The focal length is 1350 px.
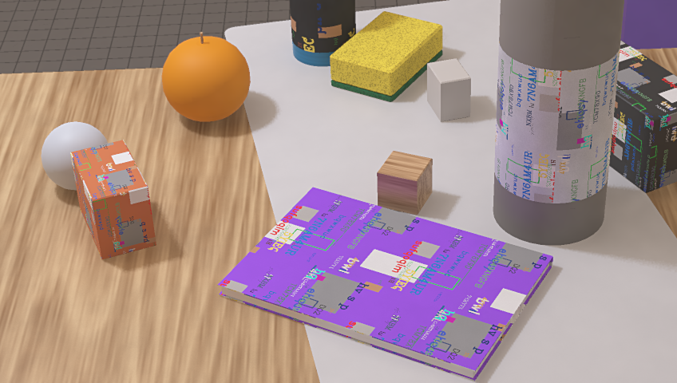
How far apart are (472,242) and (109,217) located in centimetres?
27.8

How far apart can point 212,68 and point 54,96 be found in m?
0.18

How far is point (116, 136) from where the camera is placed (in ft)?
3.94

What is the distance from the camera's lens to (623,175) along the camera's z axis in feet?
3.67

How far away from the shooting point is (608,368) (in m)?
0.93

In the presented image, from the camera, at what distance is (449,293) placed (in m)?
0.99

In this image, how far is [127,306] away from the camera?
39.56 inches

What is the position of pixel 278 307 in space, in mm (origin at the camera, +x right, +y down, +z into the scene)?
(-44, 85, 987)

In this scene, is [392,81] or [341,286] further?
[392,81]

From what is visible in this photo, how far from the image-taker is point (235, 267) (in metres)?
1.02

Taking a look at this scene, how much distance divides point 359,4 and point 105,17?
0.62m

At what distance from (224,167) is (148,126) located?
101 mm

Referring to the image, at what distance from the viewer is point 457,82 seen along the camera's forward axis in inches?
46.45

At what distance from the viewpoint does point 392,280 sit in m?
1.00

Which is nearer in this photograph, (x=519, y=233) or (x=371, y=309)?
(x=371, y=309)

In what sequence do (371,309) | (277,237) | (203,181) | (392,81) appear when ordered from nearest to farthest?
(371,309), (277,237), (203,181), (392,81)

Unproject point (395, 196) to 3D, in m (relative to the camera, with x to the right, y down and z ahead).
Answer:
(0.046, 0.004, 1.083)
